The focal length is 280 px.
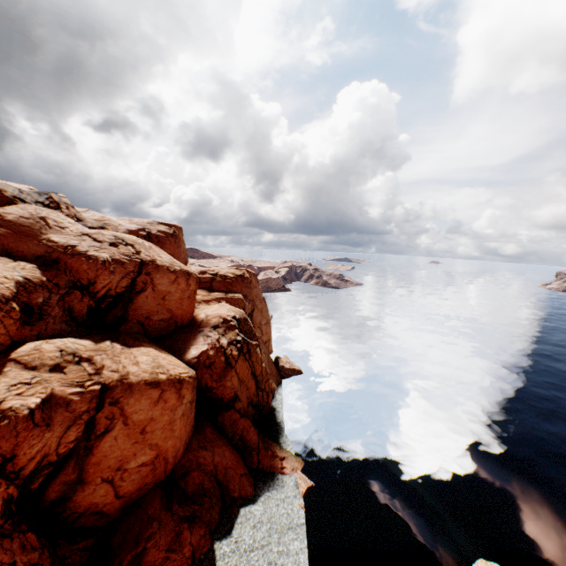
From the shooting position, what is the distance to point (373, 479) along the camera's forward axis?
106ft

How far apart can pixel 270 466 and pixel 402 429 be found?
20.9 metres

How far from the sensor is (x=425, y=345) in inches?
2926

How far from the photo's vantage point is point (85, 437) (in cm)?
2106

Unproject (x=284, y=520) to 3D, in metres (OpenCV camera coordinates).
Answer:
(0.13, 22.39, 26.69)

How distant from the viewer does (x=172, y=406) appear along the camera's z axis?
25.5 meters

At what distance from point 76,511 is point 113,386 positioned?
9.24m

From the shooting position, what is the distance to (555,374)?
198ft

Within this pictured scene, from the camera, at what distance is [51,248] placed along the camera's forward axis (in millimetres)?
27891

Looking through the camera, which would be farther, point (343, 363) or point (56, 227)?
point (343, 363)

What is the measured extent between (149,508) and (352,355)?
51110 mm

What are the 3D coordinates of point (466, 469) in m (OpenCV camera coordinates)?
(22.23, 22.55, 34.28)

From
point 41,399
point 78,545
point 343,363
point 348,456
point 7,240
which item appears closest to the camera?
point 41,399

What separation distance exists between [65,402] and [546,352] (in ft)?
323

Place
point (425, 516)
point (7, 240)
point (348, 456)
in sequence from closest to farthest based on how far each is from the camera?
point (7, 240)
point (425, 516)
point (348, 456)

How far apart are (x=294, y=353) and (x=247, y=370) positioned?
29982mm

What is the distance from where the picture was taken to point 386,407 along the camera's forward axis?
152 feet

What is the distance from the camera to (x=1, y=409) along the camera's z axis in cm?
1747

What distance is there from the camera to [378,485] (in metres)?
31.6

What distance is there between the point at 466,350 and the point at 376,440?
156ft

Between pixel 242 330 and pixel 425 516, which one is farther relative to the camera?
pixel 242 330

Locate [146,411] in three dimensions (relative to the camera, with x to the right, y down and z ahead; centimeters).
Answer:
(-1152, 1085, 2386)

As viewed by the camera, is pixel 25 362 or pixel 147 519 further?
pixel 147 519
